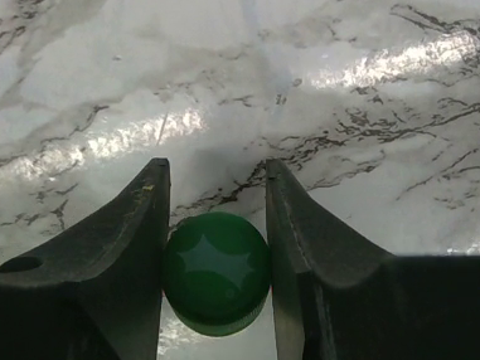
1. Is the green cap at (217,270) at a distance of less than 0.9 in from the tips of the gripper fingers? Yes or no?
No.
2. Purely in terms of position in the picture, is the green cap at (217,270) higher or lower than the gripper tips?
Lower.
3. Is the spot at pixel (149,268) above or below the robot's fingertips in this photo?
Below.
